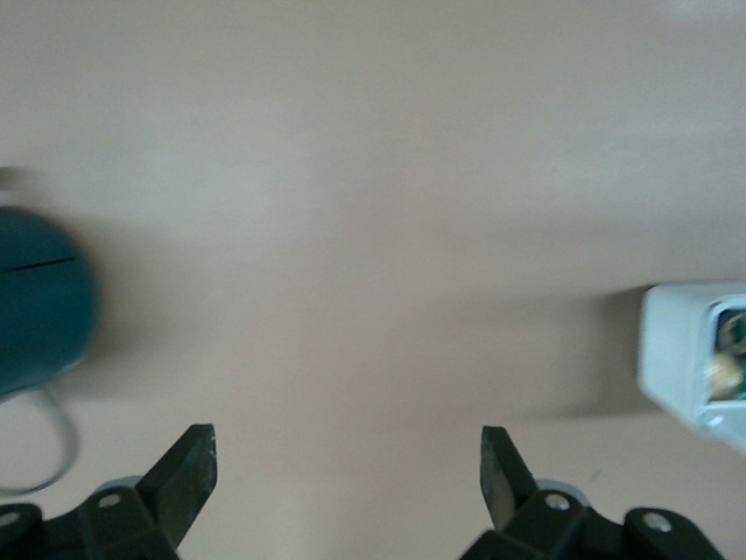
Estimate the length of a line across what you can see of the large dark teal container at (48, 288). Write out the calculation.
Physical span ≈ 18.5 cm
Opposite edges: (48, 222), (48, 379)
Span in pixels = 379 - 222 = 157 px
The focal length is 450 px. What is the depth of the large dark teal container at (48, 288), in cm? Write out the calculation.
Depth = focal length * physical span / span in pixels = 450 * 18.5 / 157 = 53.0 cm
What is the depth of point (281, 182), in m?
0.546
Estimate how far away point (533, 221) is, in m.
0.551
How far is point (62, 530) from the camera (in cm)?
10.2
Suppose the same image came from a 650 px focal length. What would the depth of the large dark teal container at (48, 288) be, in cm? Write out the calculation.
Depth = focal length * physical span / span in pixels = 650 * 18.5 / 157 = 76.6 cm
